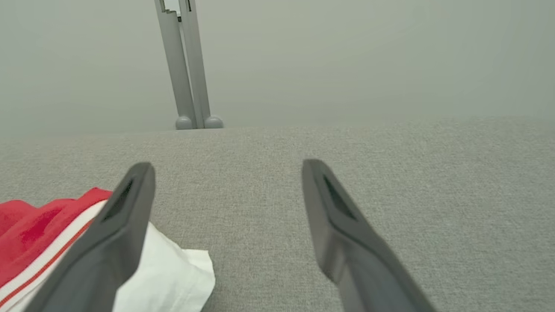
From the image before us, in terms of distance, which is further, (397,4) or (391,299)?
(397,4)

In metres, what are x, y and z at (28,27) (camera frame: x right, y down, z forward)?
(-0.524, -0.273, 0.690)

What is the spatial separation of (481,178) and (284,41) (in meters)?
0.455

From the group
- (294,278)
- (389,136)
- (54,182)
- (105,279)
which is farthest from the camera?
(389,136)

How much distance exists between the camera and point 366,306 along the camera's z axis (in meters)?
0.073

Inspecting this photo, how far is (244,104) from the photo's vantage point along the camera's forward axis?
792 mm

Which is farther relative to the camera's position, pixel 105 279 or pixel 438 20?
pixel 438 20

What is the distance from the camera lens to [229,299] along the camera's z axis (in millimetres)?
259

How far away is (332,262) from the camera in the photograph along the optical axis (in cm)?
8.8

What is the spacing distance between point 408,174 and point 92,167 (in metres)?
0.340

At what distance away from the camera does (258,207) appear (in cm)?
33.9

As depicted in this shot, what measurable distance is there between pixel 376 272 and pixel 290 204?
0.266 metres

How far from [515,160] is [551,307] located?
0.597ft

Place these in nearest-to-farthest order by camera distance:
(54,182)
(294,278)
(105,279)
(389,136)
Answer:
(105,279)
(294,278)
(54,182)
(389,136)

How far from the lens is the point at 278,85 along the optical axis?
0.768 meters

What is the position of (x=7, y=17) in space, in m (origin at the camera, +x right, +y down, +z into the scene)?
(-0.566, -0.293, 0.677)

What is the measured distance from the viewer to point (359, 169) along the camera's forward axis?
390 millimetres

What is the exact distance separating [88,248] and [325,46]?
2.320 ft

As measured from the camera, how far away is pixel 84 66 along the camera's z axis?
74.2cm

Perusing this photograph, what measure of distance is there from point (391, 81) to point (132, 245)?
2.478 feet

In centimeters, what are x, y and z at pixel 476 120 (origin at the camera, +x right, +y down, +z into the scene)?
(24.2, -4.4, 49.4)

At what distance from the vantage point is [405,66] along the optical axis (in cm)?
75.5

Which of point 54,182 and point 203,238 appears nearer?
point 203,238
